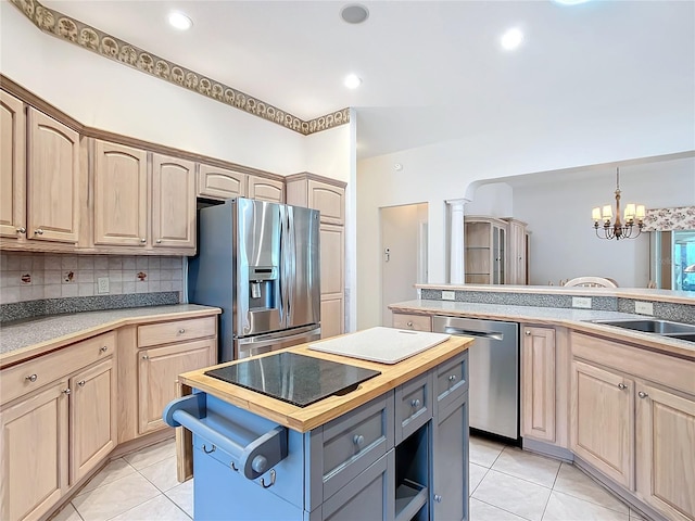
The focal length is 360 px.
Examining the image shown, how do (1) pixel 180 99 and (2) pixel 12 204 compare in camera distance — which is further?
(1) pixel 180 99

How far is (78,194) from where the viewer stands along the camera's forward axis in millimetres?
2248

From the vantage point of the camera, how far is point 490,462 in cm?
232

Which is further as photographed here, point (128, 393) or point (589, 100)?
point (589, 100)

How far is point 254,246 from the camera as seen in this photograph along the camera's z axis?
107 inches

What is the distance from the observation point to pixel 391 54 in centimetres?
279

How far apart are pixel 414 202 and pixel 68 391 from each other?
4122 millimetres

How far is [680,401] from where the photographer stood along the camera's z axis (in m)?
1.59

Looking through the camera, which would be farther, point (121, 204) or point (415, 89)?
point (415, 89)

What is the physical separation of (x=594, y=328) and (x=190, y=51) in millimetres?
3386

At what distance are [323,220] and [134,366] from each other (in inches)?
76.7

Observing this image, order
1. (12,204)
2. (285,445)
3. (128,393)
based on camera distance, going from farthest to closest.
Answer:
(128,393), (12,204), (285,445)

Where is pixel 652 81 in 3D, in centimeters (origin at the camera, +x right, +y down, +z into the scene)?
(265, -155, 314)

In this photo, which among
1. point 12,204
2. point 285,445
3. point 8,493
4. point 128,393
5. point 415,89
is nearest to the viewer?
point 285,445

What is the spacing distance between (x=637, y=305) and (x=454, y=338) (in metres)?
1.63

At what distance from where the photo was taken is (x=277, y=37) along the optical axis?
2.60 metres

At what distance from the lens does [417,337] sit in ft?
5.17

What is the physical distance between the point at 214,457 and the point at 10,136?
1836 mm

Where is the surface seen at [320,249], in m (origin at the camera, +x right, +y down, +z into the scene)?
(-0.25, -0.11, 3.40)

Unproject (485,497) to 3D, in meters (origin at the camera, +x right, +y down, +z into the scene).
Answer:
(0.75, 1.29, 1.97)

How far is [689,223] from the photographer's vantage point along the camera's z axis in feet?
19.0

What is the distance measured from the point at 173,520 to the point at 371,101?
141 inches

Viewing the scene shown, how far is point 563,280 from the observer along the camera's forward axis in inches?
277
